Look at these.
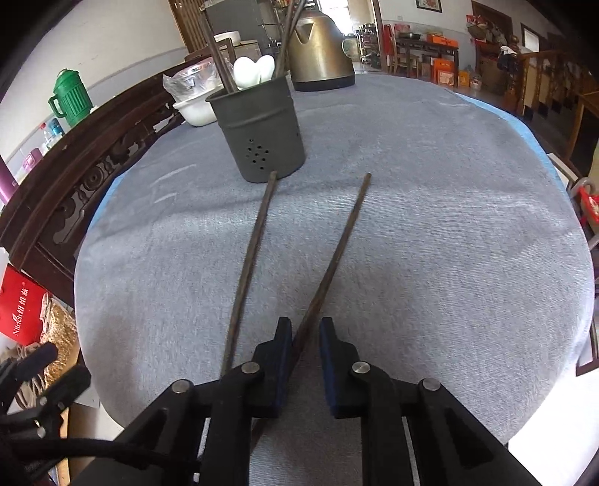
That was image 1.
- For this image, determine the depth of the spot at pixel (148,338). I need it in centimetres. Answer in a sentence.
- From the viewpoint of this photo, the spot at pixel (148,338) is 14.4 cm away.
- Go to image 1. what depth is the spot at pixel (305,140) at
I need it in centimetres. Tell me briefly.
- The depth of the spot at pixel (305,140) is 25.6 cm.
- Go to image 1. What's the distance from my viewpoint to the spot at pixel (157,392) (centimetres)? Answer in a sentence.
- Relative to the camera, the spot at pixel (157,392) sits at a depth of 11.9 cm.
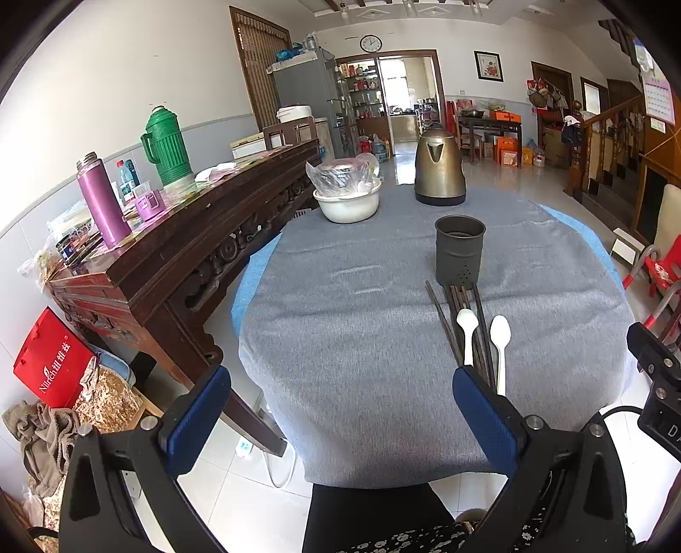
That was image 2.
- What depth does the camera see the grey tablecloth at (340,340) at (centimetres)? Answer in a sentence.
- In camera coordinates, the grey tablecloth at (340,340) has a depth of 36.6 cm.
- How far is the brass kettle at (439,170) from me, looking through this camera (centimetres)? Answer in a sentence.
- Seen from the camera, the brass kettle at (439,170) lies at a depth of 62.5 cm.
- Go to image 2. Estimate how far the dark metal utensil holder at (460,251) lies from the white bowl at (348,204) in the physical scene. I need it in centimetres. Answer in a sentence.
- The direct distance between the white bowl at (348,204) and the dark metal utensil holder at (460,251) works out to 35.3 cm.
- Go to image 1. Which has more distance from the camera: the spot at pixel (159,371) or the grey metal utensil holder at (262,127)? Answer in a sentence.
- Of the two, the grey metal utensil holder at (262,127) and the spot at pixel (159,371), the farther is the grey metal utensil holder at (262,127).
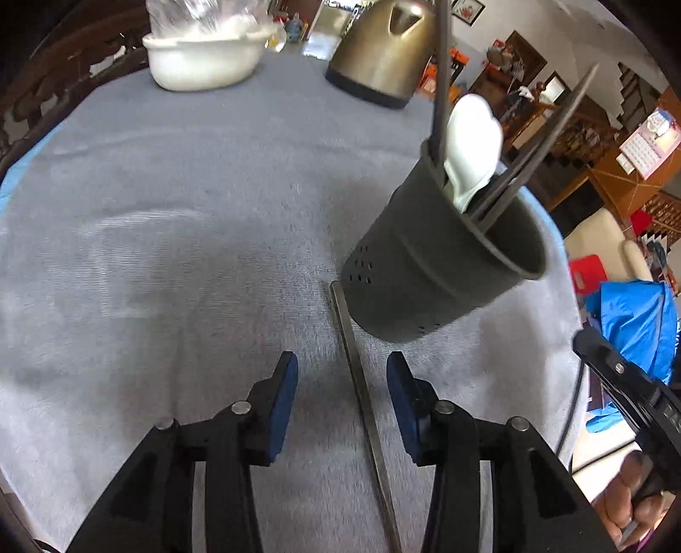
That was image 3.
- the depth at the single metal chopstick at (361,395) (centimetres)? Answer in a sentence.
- The distance between the camera and the single metal chopstick at (361,395) comes out to 11.9 cm.
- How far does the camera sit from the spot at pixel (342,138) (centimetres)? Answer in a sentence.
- Along the camera's viewing axis, the spot at pixel (342,138) is 20.9 cm out.
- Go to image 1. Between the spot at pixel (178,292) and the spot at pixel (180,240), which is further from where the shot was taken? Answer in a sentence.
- Ranking the spot at pixel (180,240) and the spot at pixel (178,292) by depth, the farther comes out as the spot at pixel (180,240).
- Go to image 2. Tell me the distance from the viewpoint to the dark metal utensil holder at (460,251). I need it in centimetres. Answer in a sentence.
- The range from the camera to the dark metal utensil holder at (460,251) is 37.0 cm.
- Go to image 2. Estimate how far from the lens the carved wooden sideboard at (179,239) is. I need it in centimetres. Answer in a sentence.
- The estimated depth of the carved wooden sideboard at (179,239) from the camera is 40.5 cm.
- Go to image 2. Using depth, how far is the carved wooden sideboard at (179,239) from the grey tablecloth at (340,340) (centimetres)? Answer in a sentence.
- The carved wooden sideboard at (179,239) and the grey tablecloth at (340,340) are 34.0 cm apart.
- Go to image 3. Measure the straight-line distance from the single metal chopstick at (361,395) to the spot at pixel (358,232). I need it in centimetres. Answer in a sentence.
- The distance from the single metal chopstick at (361,395) to the spot at pixel (358,232) is 9.8 cm.
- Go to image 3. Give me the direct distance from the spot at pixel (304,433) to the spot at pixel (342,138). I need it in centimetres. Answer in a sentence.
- The distance separating the spot at pixel (304,433) and the spot at pixel (342,138) is roughly 22.9 cm.
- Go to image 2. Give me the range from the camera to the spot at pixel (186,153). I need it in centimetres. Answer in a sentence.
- Along the camera's viewing axis, the spot at pixel (186,153) is 72.7 cm out.
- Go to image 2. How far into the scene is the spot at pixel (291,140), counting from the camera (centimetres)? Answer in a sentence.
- The distance between the camera and the spot at pixel (291,140) comes out to 156.2 cm.
